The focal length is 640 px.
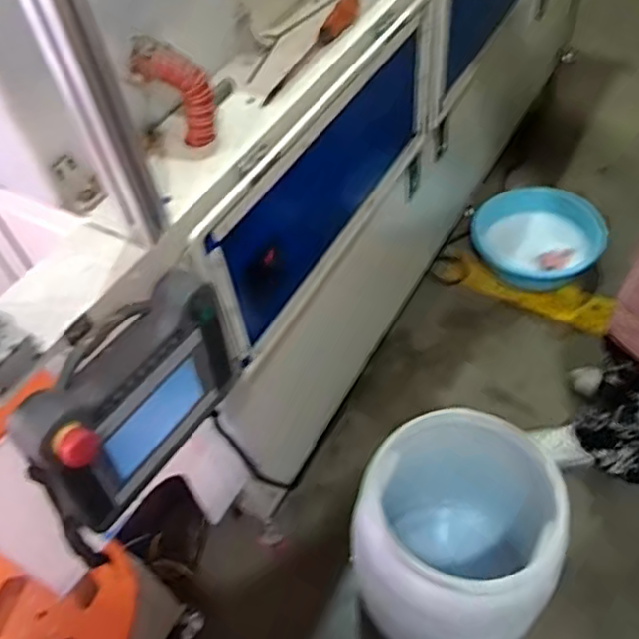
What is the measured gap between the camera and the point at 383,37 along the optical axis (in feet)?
3.43

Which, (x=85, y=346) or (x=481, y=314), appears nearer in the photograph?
(x=85, y=346)

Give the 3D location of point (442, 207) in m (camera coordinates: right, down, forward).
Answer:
(0.331, -0.302, 1.728)

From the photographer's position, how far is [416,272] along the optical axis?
67.98 inches

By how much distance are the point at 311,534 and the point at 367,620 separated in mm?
216

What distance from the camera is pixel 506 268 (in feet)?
6.03

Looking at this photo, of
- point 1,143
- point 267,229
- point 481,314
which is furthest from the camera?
point 481,314

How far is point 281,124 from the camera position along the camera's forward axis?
2.964 feet

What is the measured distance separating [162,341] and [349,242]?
54.7 cm

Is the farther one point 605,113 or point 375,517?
point 605,113

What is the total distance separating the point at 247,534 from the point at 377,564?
1.538 ft

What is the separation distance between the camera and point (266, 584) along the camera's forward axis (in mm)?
1404

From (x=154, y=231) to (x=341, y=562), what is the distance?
927mm

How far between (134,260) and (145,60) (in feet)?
0.87

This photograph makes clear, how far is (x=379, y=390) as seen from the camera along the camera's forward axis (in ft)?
5.46

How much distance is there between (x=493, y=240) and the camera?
6.082 ft

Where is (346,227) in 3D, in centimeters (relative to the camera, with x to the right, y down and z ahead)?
(5.1, -17.2, 119.8)

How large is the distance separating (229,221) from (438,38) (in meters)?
0.64

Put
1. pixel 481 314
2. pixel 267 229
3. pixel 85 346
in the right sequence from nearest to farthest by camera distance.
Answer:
pixel 85 346, pixel 267 229, pixel 481 314

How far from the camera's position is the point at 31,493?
0.70m

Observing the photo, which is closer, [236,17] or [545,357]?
[236,17]

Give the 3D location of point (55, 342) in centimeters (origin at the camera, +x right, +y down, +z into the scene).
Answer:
(-28.4, 2.5, 68.6)

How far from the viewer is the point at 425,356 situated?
5.687 ft
